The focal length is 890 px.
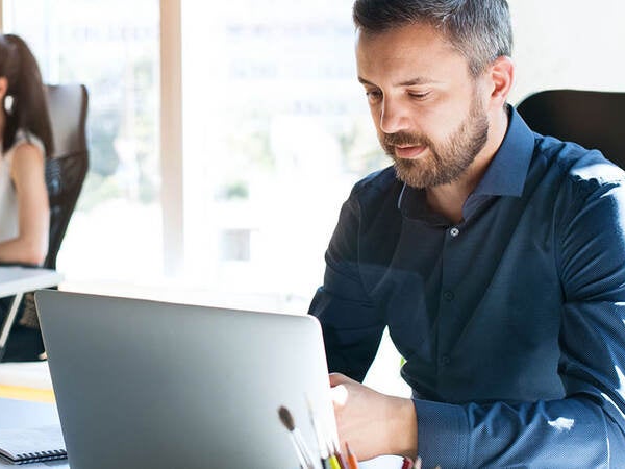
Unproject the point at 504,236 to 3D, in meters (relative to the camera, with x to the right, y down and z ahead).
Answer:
(0.29, 0.00, 1.34)

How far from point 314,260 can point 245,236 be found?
253mm

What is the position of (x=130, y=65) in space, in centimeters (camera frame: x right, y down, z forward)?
(-58, -54, 284)

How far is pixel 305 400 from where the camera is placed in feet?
2.59

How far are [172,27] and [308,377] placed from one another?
2136 mm

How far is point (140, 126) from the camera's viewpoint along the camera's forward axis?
2859mm

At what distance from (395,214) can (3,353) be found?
1.85 meters

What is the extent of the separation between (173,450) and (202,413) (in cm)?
6

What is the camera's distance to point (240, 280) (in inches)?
110

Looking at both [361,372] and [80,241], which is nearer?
[361,372]

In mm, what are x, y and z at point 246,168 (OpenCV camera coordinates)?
(-204, -204, 2751)

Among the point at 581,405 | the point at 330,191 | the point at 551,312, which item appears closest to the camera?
the point at 581,405

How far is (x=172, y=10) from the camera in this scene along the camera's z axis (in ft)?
8.94

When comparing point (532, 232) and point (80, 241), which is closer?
point (532, 232)

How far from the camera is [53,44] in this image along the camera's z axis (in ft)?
9.53

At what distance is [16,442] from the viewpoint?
1137 millimetres

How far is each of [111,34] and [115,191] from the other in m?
0.50

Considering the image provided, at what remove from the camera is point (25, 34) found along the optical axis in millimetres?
2902

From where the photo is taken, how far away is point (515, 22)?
206 centimetres

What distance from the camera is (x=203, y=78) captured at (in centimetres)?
276

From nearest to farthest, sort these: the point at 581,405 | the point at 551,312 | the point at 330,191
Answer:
the point at 581,405 → the point at 551,312 → the point at 330,191

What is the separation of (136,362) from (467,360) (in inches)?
25.9
